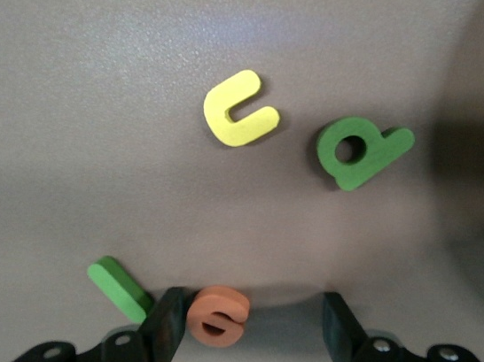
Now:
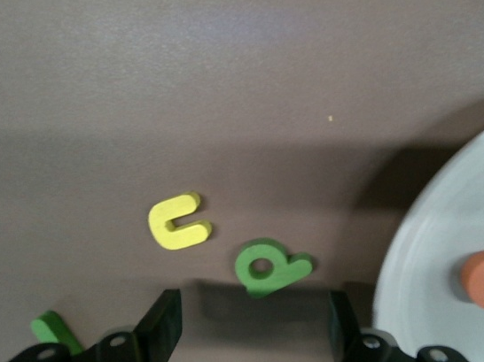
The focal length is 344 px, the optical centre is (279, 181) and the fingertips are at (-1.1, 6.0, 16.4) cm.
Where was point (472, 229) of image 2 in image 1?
out of view
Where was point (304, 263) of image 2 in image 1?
[404, 132]
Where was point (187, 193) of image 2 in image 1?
[246, 68]
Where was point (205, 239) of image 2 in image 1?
[276, 124]
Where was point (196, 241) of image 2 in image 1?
[266, 129]
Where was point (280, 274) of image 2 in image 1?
[376, 153]
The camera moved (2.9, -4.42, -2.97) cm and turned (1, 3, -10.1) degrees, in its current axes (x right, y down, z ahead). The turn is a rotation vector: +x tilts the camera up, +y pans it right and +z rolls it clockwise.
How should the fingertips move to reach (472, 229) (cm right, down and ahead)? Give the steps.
Same point in image 1: out of view, so can't triangulate
Depth by eye ~ 14.6 cm
Right of the camera = (x - centre x) * depth / focal length = (472 - 279) * 14.6 / 344 = 8.2 cm
Down from the camera = (y - centre y) * depth / focal length = (229 - 181) * 14.6 / 344 = 2.0 cm
Offset = (right, down, depth) - fingertips = (8.2, 2.0, 14.6) - (-1.1, 6.0, 16.4) = (9.3, -4.0, -1.8) cm
Between the fingers? no
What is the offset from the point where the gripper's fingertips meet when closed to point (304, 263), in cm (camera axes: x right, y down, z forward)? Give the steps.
Same point in image 1: (404, 132)
Lens distortion: small
Without the rotation = (404, 132) rotated by (-1, -3, 10.1) degrees = (390, 160)
Parallax in y = 160 - 263 = -103 px
Pixels from centre = 160 - 181 = -21 px
Depth = (focal length * move down - pixels from centre * move ahead) / parallax = (344 * (-4.42) - (-21) * (-2.97)) / (-103) = (-1520.48 - 62.37) / (-103) = -1582.85 / (-103) = 15.4 cm
Right of the camera = (x - centre x) * depth / focal length = (304 - 279) * 15.4 / 344 = 1.1 cm
Down from the camera = (y - centre y) * depth / focal length = (263 - 181) * 15.4 / 344 = 3.7 cm
Offset = (right, down, depth) - fingertips = (1.1, 3.7, 15.4) - (-1.1, 6.0, 16.4) = (2.2, -2.3, -1.0) cm
Between the fingers? no
